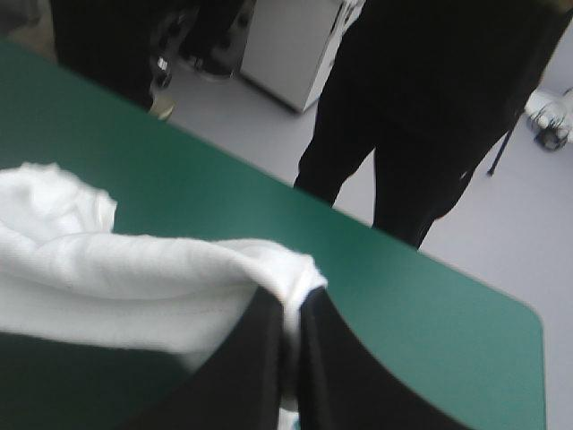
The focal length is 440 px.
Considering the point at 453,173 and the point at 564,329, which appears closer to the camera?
the point at 453,173

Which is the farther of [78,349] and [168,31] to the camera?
[168,31]

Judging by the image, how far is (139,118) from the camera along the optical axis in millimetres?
772

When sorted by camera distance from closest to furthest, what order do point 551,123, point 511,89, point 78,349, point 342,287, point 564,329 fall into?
point 78,349 → point 342,287 → point 511,89 → point 564,329 → point 551,123

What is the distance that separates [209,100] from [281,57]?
1.206ft

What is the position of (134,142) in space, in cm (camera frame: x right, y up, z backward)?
(-24.9, 8.5, -73.2)

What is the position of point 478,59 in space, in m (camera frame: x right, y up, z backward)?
(0.343, 0.240, -0.794)

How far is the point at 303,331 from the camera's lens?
9.4 cm

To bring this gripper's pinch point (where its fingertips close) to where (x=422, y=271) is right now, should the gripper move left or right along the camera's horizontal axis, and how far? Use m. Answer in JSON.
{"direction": "right", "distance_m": 0.221}

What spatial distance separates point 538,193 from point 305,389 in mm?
2449

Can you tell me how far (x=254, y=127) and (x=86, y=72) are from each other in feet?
2.235

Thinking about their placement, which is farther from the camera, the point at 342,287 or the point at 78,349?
the point at 342,287

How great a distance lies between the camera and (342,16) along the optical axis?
5.691 ft

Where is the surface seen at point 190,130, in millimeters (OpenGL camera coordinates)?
(-387, 260, -1795)

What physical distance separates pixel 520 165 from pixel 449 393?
2.024 metres

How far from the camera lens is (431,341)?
64.3cm

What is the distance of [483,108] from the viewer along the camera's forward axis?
848mm

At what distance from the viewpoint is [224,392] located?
0.224ft

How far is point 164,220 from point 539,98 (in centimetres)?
284.9

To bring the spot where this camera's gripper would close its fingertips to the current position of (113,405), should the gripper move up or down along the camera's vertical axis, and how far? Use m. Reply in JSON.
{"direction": "down", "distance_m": 0.194}

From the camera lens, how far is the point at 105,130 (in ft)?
2.403

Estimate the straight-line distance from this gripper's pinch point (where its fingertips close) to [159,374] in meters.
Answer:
0.451

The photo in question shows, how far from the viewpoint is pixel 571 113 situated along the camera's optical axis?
2.714 metres

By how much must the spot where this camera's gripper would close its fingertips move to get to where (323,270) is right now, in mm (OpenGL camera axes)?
(56, -84, -549)

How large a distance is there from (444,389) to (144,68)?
1434 mm

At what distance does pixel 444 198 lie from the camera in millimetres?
1033

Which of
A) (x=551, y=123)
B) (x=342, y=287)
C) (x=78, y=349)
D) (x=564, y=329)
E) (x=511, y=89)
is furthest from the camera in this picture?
(x=551, y=123)
